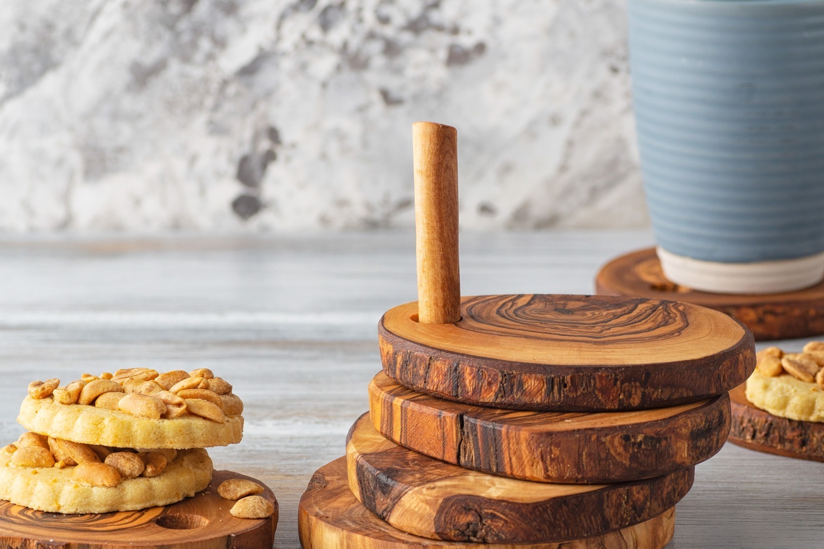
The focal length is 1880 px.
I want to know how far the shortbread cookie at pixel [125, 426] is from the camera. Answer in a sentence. The camera is 492 mm from the shortbread cookie at pixel [125, 426].
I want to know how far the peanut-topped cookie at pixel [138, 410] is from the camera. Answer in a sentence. The camera is 495 mm from the peanut-topped cookie at pixel [138, 410].
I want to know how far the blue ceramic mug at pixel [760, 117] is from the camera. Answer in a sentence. The camera is 685 mm from the blue ceramic mug at pixel [760, 117].
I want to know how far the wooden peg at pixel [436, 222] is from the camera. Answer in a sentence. The camera is 524 mm from the wooden peg at pixel [436, 222].
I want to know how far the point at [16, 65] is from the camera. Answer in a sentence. The camera is 921 mm from the point at [16, 65].
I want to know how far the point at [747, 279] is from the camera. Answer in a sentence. The camera is 711 mm from the point at [747, 279].
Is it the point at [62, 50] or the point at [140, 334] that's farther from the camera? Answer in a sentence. The point at [62, 50] is deeper.
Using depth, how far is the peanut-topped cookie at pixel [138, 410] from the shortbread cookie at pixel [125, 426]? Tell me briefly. About 6 mm.
